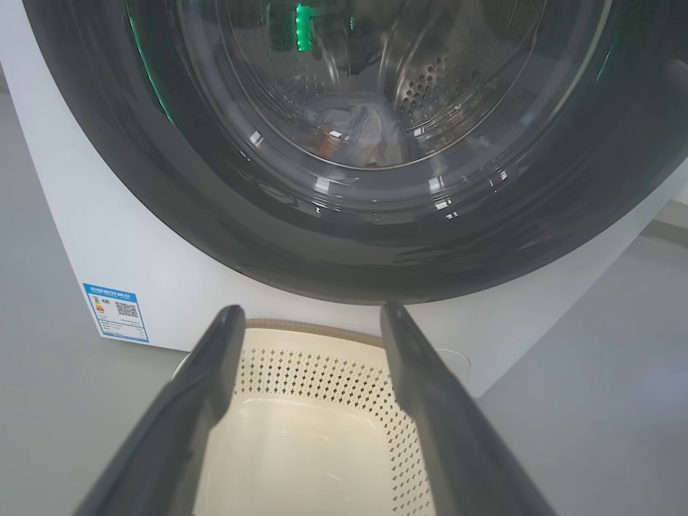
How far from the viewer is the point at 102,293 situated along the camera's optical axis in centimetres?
42.6

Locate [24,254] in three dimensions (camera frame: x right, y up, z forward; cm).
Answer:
(-59.3, 0.7, 60.0)

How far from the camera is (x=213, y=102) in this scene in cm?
27.6

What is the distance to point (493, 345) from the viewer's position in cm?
47.1

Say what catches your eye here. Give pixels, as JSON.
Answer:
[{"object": "drum", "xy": [437, 79]}]

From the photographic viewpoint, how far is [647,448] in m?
0.583

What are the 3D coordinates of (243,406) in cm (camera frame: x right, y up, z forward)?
(-14.2, -21.0, 49.1)

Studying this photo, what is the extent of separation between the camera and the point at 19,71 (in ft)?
0.826

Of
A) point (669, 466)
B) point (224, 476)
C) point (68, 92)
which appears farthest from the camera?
point (669, 466)

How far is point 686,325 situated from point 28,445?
1298 millimetres

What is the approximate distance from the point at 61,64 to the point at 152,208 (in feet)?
0.404

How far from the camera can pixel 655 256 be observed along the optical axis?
1098mm

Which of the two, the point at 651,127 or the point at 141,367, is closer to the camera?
the point at 651,127

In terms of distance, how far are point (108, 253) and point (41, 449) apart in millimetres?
260

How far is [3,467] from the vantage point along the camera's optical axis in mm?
371

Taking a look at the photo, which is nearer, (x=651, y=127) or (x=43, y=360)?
(x=651, y=127)

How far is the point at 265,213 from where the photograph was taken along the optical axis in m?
0.313
